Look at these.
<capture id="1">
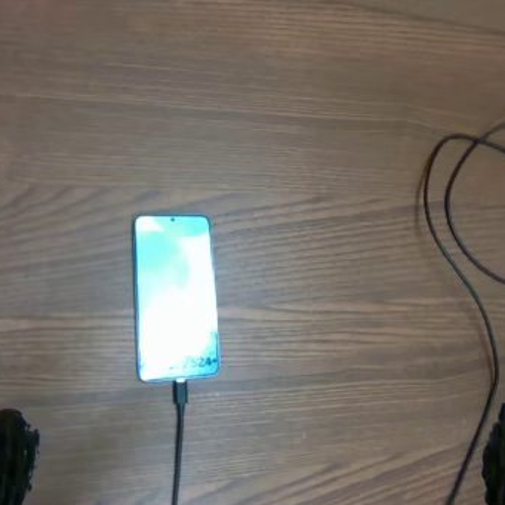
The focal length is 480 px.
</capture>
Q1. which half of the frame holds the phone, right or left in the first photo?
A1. left

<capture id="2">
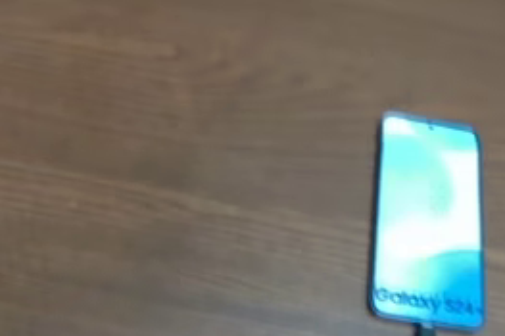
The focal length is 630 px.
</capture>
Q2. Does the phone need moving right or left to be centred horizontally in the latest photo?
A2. left

